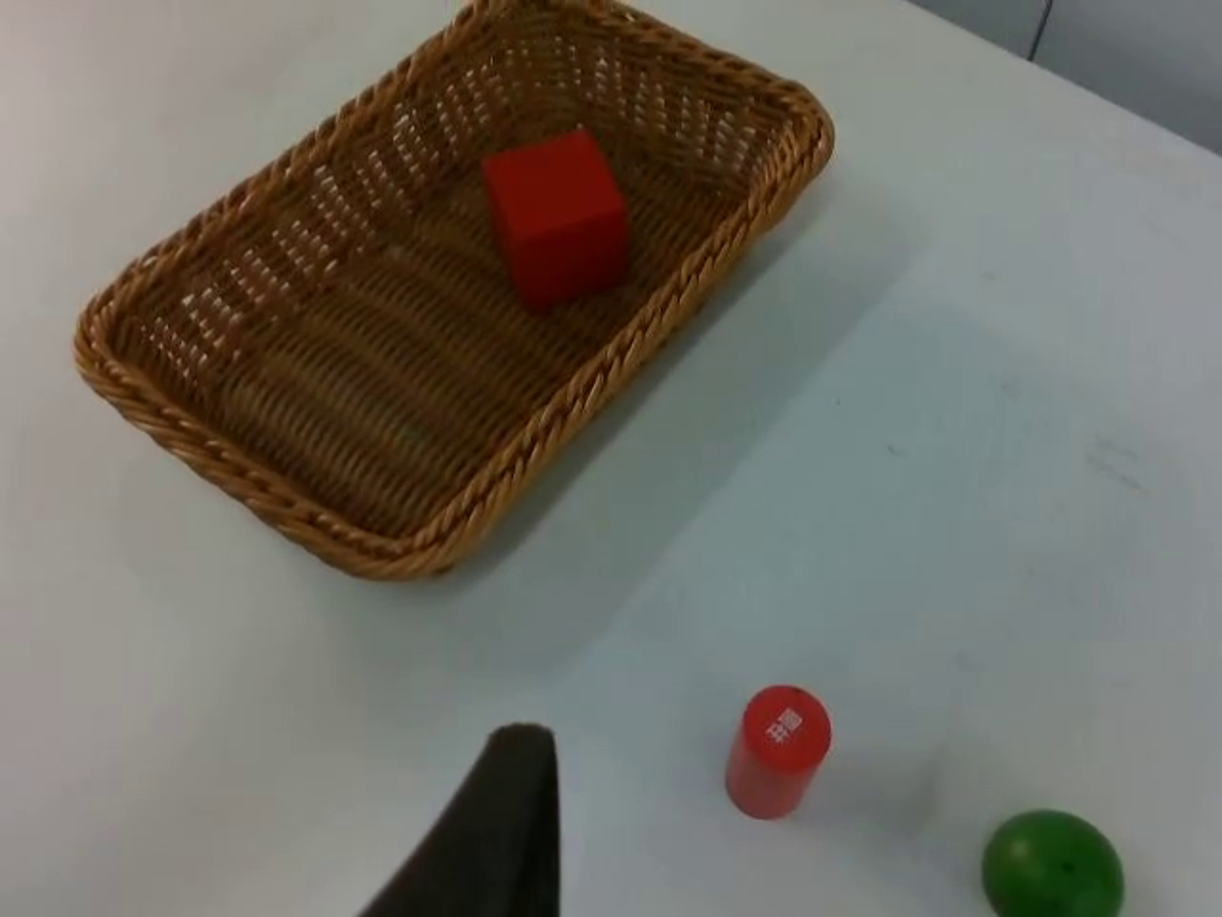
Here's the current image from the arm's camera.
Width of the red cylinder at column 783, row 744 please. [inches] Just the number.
1.0
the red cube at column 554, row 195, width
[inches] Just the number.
2.1
